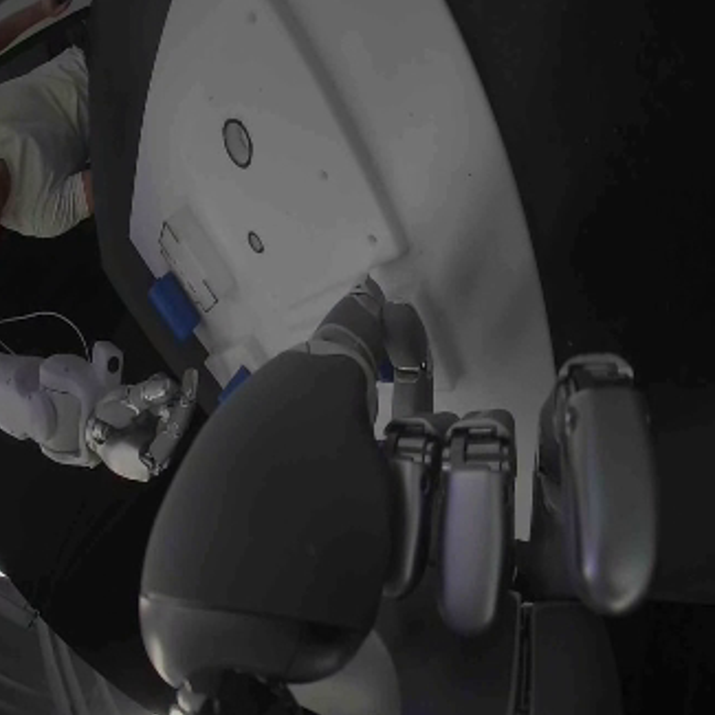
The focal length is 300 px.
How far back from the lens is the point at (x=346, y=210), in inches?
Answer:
5.0
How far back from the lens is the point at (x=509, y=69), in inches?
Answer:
2.9
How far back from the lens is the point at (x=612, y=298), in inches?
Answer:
3.6
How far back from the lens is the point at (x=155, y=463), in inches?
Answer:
9.7
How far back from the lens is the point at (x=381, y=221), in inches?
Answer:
4.7
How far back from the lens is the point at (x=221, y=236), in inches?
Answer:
8.1
